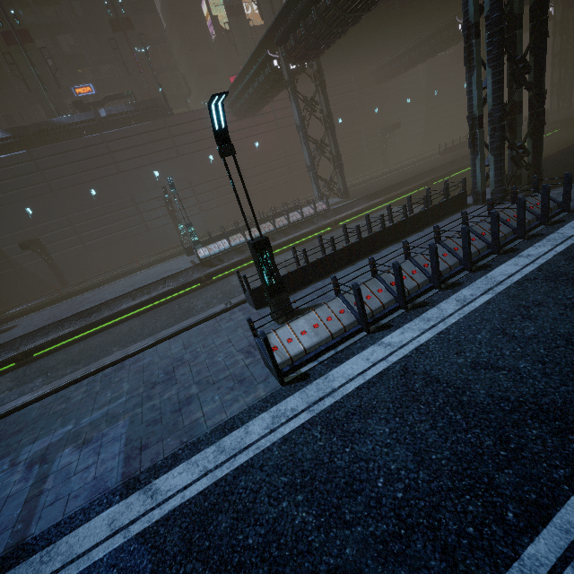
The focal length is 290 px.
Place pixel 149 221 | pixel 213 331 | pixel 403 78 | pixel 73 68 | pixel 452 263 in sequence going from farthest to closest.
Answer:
pixel 403 78 > pixel 73 68 > pixel 149 221 > pixel 213 331 > pixel 452 263

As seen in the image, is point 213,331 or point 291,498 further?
point 213,331

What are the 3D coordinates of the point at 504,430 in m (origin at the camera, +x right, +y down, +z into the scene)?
(2.91, 1.93, 3.84)

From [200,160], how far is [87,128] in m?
10.3

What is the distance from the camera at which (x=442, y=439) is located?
3.98 meters

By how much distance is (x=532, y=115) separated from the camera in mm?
11891

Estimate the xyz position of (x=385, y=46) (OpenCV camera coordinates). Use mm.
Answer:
(10084, -24726, 29469)

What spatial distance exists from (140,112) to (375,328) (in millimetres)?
32821

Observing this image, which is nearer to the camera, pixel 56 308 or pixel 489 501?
pixel 489 501

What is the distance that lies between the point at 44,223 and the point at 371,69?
41.2 m

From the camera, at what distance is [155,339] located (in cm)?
1091

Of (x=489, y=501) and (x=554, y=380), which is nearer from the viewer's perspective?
(x=489, y=501)

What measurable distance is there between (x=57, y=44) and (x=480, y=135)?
4496cm

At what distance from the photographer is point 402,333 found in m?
6.32

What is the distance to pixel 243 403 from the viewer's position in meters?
5.82

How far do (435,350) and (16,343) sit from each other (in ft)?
68.1

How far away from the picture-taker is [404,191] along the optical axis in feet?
75.0

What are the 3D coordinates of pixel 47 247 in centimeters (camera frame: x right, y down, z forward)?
(-2274, -370, 2720)

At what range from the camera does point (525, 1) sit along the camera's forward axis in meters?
23.1

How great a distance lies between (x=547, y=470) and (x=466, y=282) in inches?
193

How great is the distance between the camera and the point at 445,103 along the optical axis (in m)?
43.7

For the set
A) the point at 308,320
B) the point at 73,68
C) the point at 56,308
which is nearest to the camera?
the point at 308,320

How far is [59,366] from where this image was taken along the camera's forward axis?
1325cm
